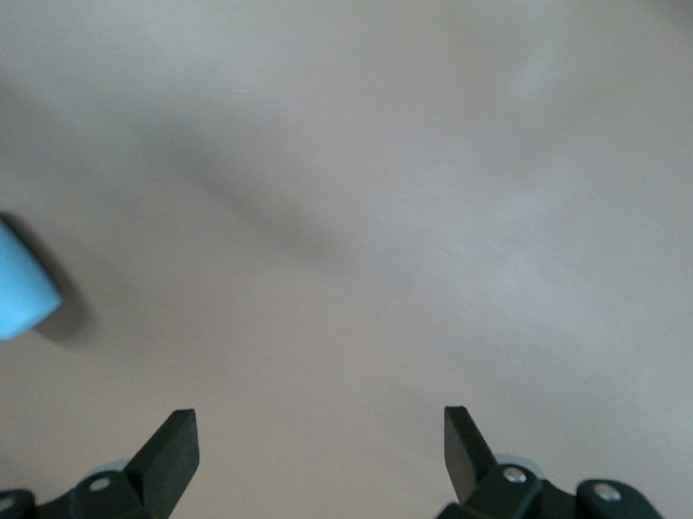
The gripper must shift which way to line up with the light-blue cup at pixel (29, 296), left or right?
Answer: left
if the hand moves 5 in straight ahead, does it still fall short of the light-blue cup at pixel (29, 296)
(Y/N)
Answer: Y
